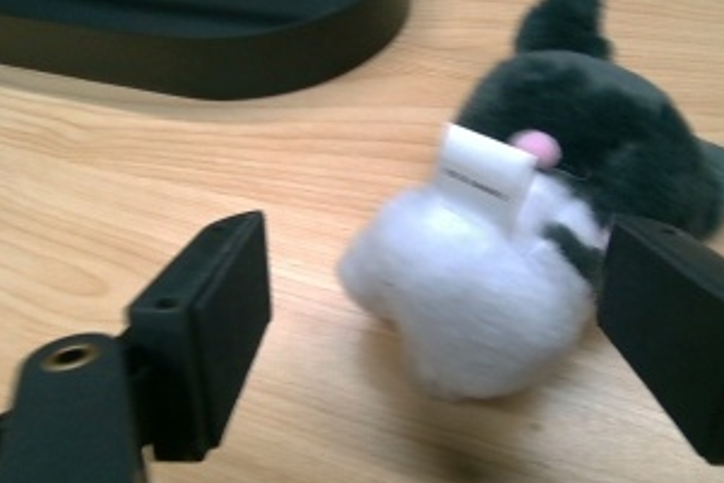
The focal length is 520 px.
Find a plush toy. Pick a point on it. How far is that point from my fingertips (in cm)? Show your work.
Where the fingertips would meet: at (432, 258), depth ≈ 11.2 cm
Plush toy: at (479, 282), depth ≈ 11.0 cm
Ahead = object depth − fingertip depth = 11.0 − 11.2 = -0.2 cm
Right of the fingertips ≈ 1.0 cm
Down from the fingertips ≈ 0.5 cm
Distance = √(ahead² + right² + down²) = √((-0.2)² + 1.0² + 0.5²) = 1.1 cm
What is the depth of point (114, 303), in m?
0.16
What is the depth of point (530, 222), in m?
0.10
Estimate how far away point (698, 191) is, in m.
0.13
